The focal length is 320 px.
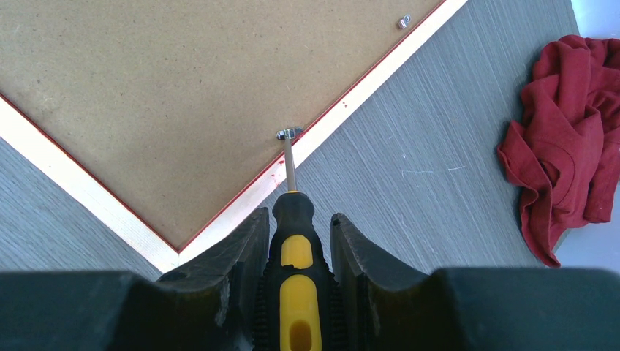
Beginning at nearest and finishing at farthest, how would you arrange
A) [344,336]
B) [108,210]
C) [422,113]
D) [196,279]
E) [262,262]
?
1. [196,279]
2. [344,336]
3. [262,262]
4. [108,210]
5. [422,113]

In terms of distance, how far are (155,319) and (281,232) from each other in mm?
84

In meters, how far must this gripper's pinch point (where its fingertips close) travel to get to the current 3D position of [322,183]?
0.139

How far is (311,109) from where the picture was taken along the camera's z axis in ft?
0.887

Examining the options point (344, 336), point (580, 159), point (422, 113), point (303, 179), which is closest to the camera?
point (344, 336)

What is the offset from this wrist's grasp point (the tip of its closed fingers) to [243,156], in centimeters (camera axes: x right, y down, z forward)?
(-4.6, -3.6, 10.0)

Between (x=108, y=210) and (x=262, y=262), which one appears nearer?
(x=262, y=262)

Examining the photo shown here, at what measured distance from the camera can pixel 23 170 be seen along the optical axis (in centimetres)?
19.2

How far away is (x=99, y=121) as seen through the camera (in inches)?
8.06

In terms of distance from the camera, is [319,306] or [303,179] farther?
[303,179]

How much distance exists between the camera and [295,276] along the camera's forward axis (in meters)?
0.107

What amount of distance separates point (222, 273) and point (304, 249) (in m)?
0.045

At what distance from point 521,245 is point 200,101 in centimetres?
44.9

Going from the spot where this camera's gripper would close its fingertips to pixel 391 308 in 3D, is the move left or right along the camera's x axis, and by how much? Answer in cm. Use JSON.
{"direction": "right", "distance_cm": 1.6}

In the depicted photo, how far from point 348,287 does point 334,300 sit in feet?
0.055

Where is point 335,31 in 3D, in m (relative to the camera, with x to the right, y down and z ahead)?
(0.025, -0.127, 0.271)

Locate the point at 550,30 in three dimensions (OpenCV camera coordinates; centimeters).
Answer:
(33.1, -20.2, 42.3)

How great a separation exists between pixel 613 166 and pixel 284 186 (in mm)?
457

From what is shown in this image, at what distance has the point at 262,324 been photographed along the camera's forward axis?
0.103 m

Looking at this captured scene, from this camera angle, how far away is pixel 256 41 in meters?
0.244

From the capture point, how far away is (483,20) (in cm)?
36.4

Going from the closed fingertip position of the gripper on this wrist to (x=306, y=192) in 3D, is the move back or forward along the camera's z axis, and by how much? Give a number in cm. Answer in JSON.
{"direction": "forward", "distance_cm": 13.0}

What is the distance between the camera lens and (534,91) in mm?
373

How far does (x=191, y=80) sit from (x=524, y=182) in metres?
0.383

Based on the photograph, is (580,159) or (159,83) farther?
(580,159)

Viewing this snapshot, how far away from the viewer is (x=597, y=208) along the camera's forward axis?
1.385 feet

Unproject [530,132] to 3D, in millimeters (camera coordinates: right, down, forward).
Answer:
(264, -55, 369)
